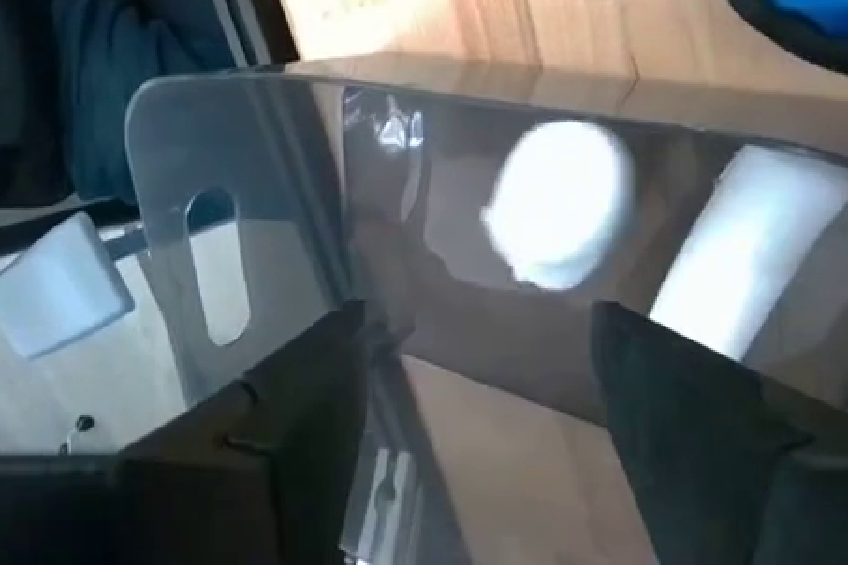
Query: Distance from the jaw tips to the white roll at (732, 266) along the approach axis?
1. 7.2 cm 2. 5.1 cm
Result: 2. 5.1 cm
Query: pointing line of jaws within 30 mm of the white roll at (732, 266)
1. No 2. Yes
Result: 1. No
